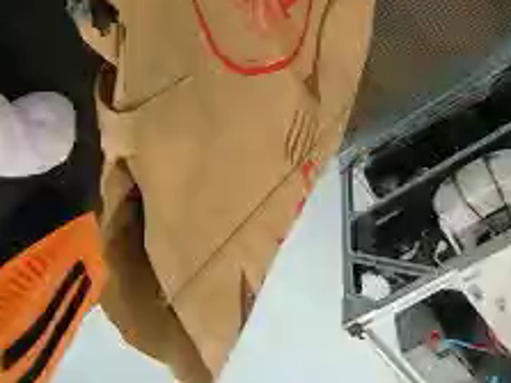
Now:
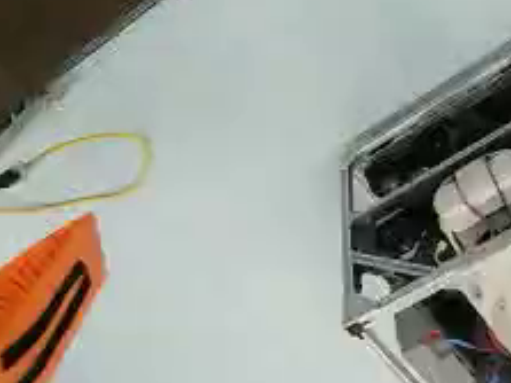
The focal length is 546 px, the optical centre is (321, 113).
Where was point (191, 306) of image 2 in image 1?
[246, 359]
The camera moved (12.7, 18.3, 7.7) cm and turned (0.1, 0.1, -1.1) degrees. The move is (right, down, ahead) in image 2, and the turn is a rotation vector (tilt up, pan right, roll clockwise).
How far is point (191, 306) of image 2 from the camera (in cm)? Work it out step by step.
Match in image 1: (246, 359)
Lens distortion: small
With the camera's turn undone = (246, 359) rotated by (-0.1, -0.1, 1.1) degrees = (240, 359)
Disparity in y = 359 − 306 = 53 px
Pixels from centre = 359 − 113 = 246 px
Depth = (focal length × move down − pixels from centre × move ahead) / disparity = (546 × 18.3 − 246 × 7.7) / 53 = (9991.8 − 1894.2) / 53 = 8097.6 / 53 = 152.8 cm
